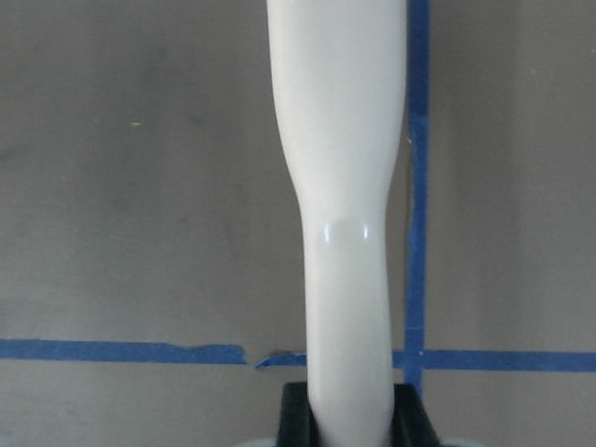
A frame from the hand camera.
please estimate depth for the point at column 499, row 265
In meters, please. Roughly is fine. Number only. 0.26
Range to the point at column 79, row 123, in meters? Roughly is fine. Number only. 0.26
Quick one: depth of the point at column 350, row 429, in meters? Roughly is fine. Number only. 0.14
